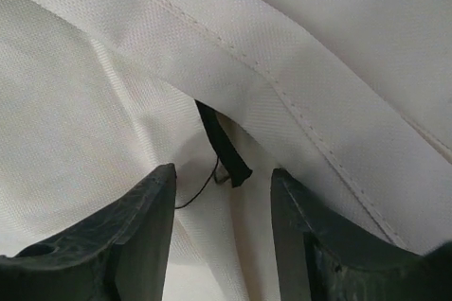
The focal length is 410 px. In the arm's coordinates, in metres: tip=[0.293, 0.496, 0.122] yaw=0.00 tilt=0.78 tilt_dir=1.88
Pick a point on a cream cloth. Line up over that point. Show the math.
Cream cloth: at (62, 90)
Where the gripper would land: (223, 173)
Error right in the image ≈ -0.064 m
Error up in the image ≈ 0.030 m
Image right, in the arm's axes = (cos(yaw), sin(yaw)) = (cos(0.00), sin(0.00)) = (1.000, 0.000)
Image up, in the arm's axes = (-sin(yaw), cos(yaw)) = (0.000, 1.000)
Move = error right × image right + error up × image up = -0.064 × (1.000, 0.000) + 0.030 × (0.000, 1.000) = (-0.064, 0.030) m
Goal = tip + move = (0.293, 0.496) + (-0.064, 0.030) = (0.229, 0.526) m
Distance to move = √((-0.064)² + 0.030²) = 0.071 m
Lined up to begin with (within 0.02 m)? 0.071 ≥ 0.02, so no
